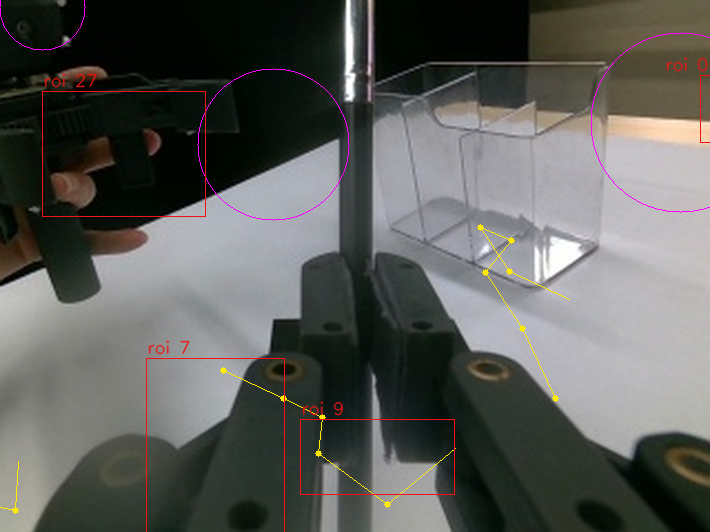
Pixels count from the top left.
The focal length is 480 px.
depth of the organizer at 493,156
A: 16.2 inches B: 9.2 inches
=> B
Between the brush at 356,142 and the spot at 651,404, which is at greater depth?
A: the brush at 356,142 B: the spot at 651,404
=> B
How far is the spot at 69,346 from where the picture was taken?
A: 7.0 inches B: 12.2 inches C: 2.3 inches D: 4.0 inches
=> B
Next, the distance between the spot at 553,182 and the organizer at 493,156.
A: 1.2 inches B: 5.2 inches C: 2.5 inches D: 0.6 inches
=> A
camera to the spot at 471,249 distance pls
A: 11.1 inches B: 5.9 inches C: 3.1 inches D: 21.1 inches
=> A
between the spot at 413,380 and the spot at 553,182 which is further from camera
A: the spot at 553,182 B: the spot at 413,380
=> A
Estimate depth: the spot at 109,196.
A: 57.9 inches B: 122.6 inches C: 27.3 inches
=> C
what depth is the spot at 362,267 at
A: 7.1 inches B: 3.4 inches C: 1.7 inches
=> B
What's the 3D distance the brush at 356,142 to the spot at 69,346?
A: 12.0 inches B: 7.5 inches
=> A
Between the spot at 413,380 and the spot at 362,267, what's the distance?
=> 0.9 inches
